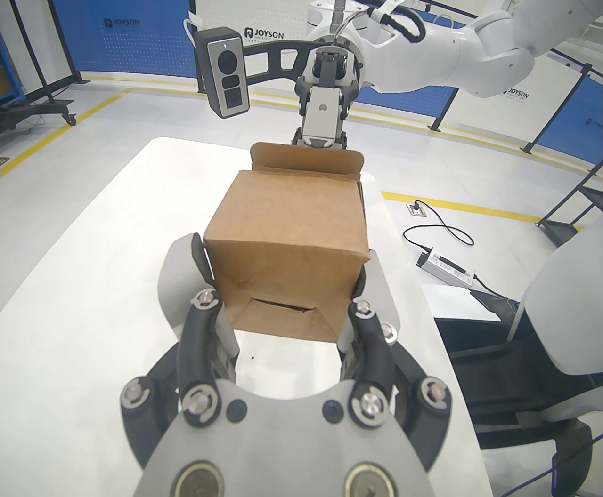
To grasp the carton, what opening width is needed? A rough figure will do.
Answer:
Approx. 74 mm
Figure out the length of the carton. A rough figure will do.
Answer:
Approx. 115 mm
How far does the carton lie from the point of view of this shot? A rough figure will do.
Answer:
Approx. 105 mm
